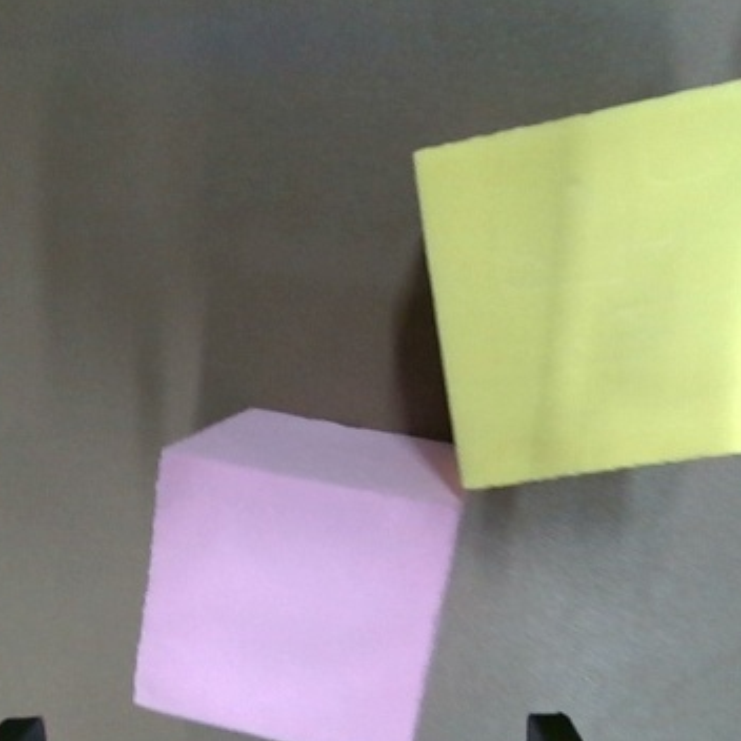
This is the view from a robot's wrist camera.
Question: As the wrist camera sees it, which direction, left or right, takes the gripper away from contact with the yellow block at 607,287?
Answer: left

Question: Which is nearer the right edge of the frame, the yellow block at 607,287 or the pink block at 291,588?
Answer: the yellow block

Question: If a horizontal line sweeps up the photo from its bottom edge, which would it touch first, the pink block at 291,588 or the yellow block at 607,287?
Answer: the pink block

